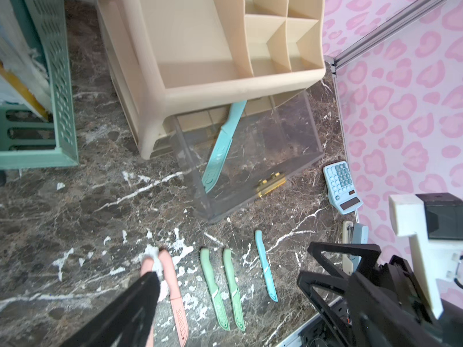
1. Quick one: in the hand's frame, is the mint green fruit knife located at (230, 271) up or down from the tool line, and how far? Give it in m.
down by 0.273 meters
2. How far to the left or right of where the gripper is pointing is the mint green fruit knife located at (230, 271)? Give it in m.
left by 0.045 meters
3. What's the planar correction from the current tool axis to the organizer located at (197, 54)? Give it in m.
left by 0.050 meters and up by 0.098 meters
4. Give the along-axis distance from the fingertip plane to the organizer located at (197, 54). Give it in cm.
14.4 centimeters
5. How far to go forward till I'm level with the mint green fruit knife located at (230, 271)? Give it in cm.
21.7 centimeters
